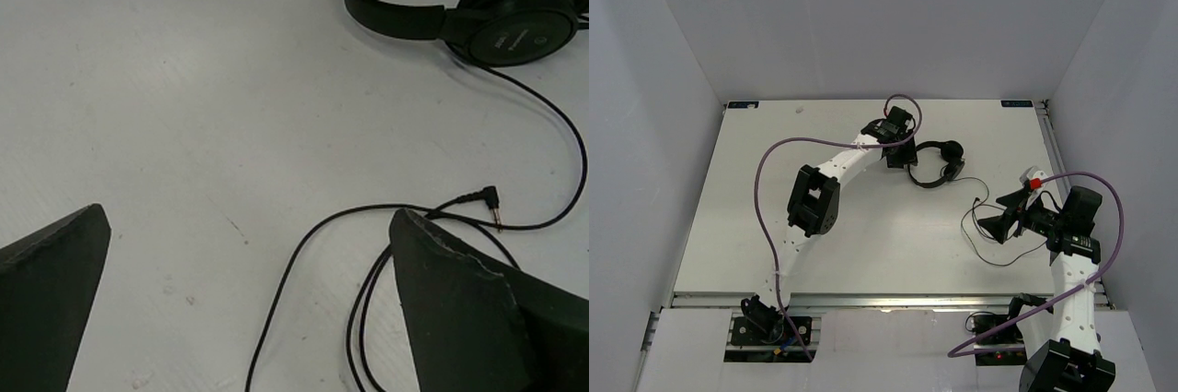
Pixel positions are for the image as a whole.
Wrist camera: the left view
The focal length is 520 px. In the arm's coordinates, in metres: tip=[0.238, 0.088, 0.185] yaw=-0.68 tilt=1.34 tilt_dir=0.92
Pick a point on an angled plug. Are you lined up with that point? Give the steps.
Angled plug: pixel (492, 197)
Where the gripper would land if lowered straight down: (289, 320)
Gap right in the image ~ 0.124 m
Gap up in the image ~ 0.069 m
Image right, in the arm's axes = (cos(yaw), sin(yaw)) = (cos(-0.68), sin(-0.68)) = (0.778, -0.629)
Image up, in the arm's axes = (-sin(yaw), cos(yaw)) = (0.629, 0.778)
Move = gap right * image right + gap up * image up = 0.124 * (0.778, -0.629) + 0.069 * (0.629, 0.778) = (0.140, -0.024) m
Goal = tip + move = (0.238, 0.088) + (0.140, -0.024) = (0.378, 0.064) m
Length of the move = sqrt(0.140**2 + (-0.024)**2) = 0.142 m
Lined up (within 0.02 m)? 0.142 >= 0.02, so no
